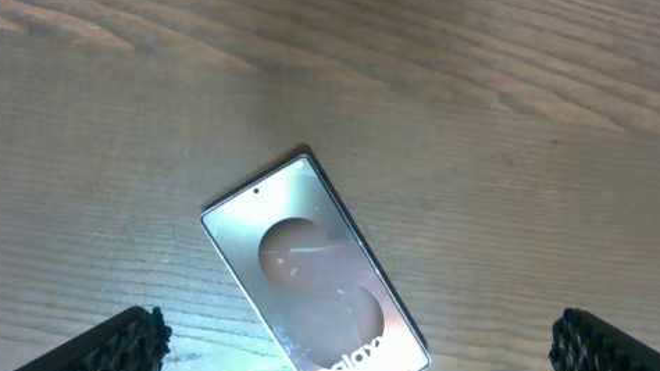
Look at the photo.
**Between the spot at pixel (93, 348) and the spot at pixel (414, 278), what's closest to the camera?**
Should be the spot at pixel (93, 348).

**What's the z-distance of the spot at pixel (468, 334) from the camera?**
Close to 30.8 cm.

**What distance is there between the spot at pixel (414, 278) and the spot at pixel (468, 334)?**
About 5.6 cm.

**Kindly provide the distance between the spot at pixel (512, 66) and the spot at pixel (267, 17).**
My estimate is 17.1 cm.

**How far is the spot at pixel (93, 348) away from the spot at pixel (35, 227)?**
Just about 23.7 cm.

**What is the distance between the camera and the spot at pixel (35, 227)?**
Its depth is about 27.4 cm.

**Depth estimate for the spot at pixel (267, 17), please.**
28.8 cm from the camera.

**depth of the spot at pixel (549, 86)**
The spot at pixel (549, 86) sits about 31.2 cm away.

